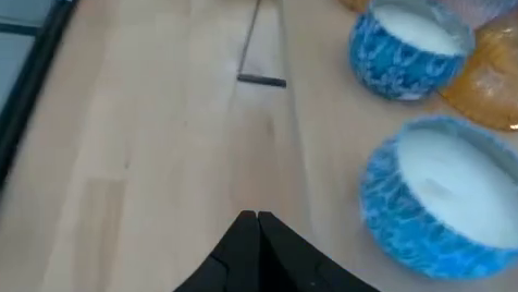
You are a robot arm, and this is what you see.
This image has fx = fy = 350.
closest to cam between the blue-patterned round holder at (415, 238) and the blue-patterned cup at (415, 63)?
Pretty sure it's the blue-patterned round holder.
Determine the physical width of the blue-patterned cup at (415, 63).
Roughly 0.056 m.
